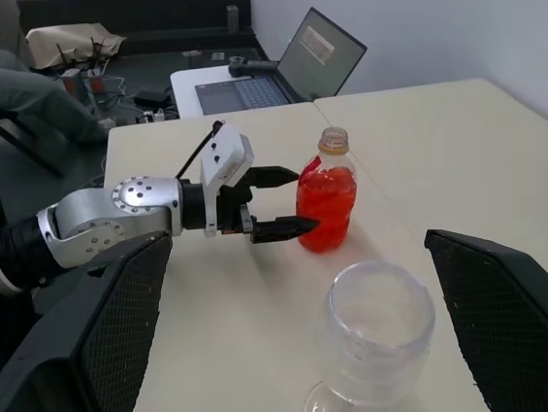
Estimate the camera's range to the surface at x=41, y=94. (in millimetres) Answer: About 1387 millimetres.
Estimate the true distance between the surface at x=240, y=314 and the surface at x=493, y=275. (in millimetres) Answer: Straight line: 347 millimetres.
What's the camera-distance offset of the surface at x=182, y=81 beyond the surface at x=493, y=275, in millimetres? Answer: Approximately 1024 millimetres.
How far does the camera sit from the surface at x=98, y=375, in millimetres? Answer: Somewhere near 63 millimetres.
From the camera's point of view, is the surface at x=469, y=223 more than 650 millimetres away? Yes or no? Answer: No.
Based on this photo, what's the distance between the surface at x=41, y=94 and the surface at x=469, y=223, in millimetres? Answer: Just about 1492 millimetres.
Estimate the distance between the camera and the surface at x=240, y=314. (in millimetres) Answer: Close to 402 millimetres.
